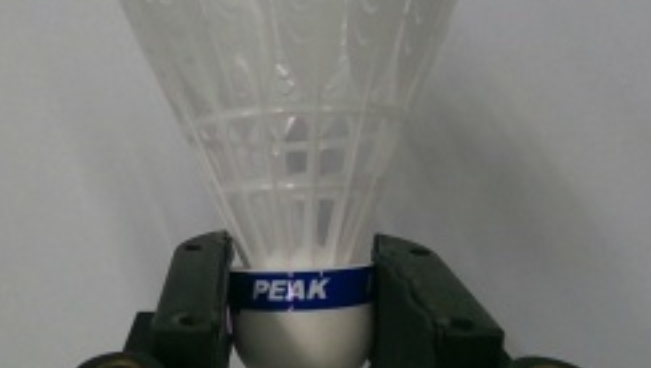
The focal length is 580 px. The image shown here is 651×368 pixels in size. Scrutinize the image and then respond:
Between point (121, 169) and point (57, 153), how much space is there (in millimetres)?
20

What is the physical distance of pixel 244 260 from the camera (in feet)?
0.300

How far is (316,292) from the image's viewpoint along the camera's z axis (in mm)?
88

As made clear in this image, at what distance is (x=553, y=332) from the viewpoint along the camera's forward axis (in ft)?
0.458

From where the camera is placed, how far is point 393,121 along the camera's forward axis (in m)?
0.089

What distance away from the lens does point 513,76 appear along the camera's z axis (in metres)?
0.168

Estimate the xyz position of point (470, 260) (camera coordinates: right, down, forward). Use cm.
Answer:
(3.5, 1.9, 14.6)

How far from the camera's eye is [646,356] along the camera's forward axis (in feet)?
0.453

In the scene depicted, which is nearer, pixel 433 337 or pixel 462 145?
pixel 433 337

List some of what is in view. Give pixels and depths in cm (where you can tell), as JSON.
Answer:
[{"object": "feathers", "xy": [297, 92], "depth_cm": 8.2}, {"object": "blue band", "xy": [297, 286]}]

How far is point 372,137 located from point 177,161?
82 millimetres

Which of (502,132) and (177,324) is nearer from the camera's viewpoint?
(177,324)

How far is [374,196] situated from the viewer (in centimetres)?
9.1

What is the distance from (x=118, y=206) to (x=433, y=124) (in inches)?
3.41

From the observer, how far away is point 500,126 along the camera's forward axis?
161mm

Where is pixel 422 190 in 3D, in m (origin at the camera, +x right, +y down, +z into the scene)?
(0.024, 0.002, 0.153)
